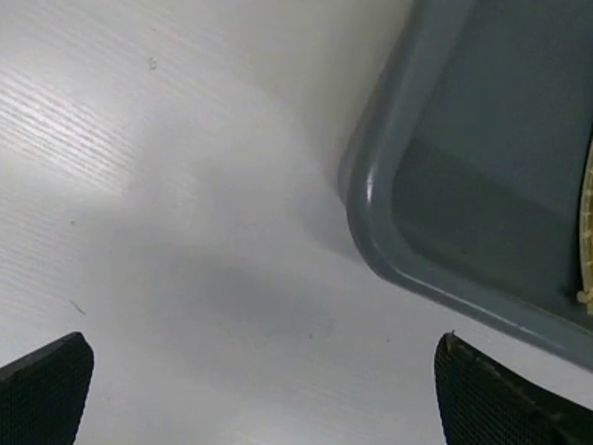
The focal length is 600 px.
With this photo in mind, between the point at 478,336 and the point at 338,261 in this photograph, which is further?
the point at 478,336

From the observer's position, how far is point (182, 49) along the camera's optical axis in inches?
15.65

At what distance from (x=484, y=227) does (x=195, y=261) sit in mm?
219

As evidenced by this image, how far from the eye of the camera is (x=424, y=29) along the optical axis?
0.282m

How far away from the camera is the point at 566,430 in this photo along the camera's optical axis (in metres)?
0.084

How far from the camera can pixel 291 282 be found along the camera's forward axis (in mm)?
429

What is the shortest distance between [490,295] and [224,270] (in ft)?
0.616

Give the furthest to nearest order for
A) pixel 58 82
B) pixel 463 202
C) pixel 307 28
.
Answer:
pixel 463 202, pixel 307 28, pixel 58 82

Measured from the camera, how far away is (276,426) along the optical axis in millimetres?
436

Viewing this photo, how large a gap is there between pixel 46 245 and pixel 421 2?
271 mm

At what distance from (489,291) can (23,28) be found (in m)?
0.317

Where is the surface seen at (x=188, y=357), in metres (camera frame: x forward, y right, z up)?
(0.416, -0.077, -0.097)

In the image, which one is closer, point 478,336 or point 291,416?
point 291,416

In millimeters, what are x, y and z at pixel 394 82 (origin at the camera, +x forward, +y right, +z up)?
(286, 45, 65)

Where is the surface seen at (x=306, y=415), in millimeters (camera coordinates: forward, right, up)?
(441, 7, -147)

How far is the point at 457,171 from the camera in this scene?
44.8 centimetres

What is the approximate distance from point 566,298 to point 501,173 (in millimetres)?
119

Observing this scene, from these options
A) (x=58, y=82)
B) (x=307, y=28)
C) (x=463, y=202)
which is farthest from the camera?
(x=463, y=202)

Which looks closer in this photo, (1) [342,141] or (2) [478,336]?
(1) [342,141]

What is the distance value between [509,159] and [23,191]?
1.134ft

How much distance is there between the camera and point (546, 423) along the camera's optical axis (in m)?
0.087

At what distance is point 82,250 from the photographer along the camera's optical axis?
1.288ft

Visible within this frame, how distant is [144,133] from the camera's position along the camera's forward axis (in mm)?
396
